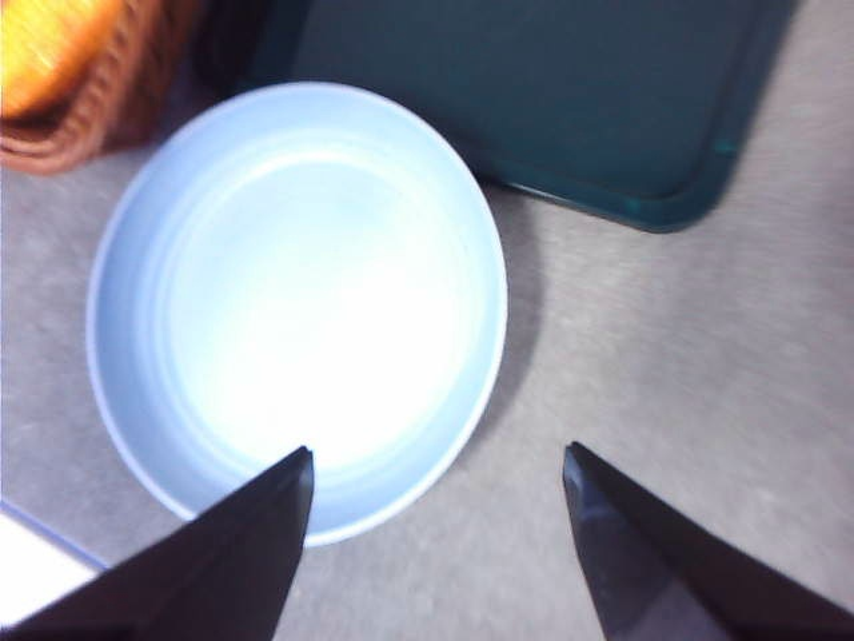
remaining TCP advance to the plate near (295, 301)? Tell me briefly.
Roughly 6.6 in.
what sideways move puts the gripper in line with the plate? Tell me briefly.
Around 2.7 in to the left.
